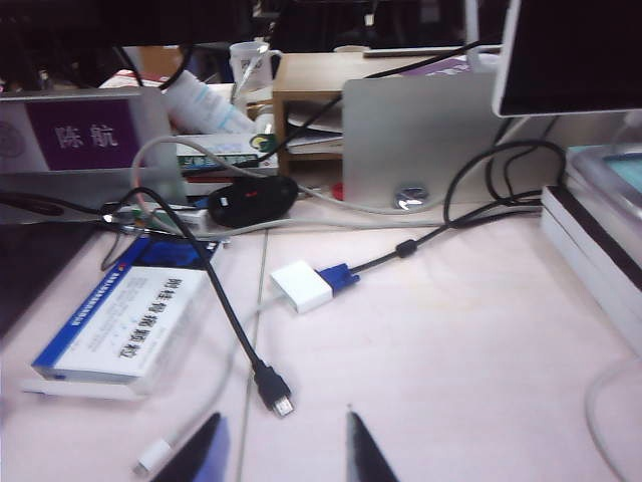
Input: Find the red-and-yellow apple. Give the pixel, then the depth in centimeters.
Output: This photo doesn't show any red-and-yellow apple.
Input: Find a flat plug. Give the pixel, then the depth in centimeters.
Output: (273, 386), 35.1 centimeters
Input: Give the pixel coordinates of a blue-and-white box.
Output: (125, 321)
